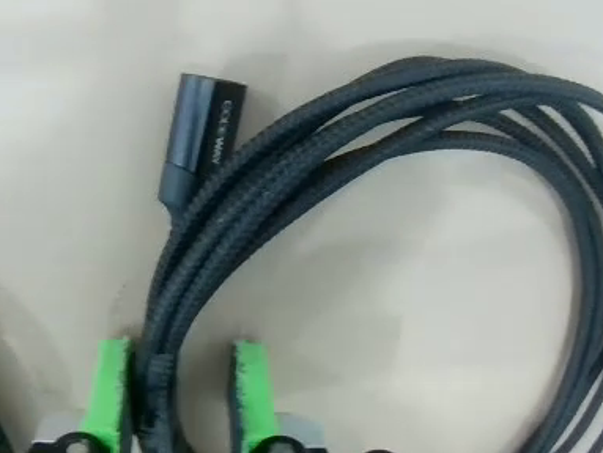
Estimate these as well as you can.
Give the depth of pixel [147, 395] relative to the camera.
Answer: 134 mm, roughly.
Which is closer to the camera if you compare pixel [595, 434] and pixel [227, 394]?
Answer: Pixel [227, 394], by the look of it.
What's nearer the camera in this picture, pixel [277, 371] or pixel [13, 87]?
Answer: That would be pixel [13, 87].
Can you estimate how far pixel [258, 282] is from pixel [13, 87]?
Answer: approx 77 mm
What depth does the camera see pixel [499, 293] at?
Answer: Pixel [499, 293] sits about 159 mm away.
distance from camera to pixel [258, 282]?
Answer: I'd estimate 145 mm.
